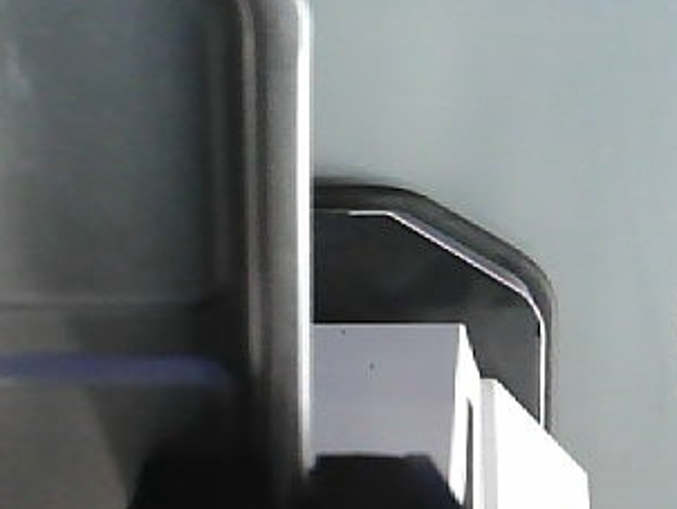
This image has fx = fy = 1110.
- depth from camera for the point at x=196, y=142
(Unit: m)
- 0.117 m
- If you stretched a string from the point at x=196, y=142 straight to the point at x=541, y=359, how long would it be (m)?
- 0.985 m
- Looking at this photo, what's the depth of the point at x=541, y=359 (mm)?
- 1072 mm
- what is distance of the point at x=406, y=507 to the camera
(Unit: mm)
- 107 mm
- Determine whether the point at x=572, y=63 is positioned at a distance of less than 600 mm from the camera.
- no
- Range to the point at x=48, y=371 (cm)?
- 12.1 cm
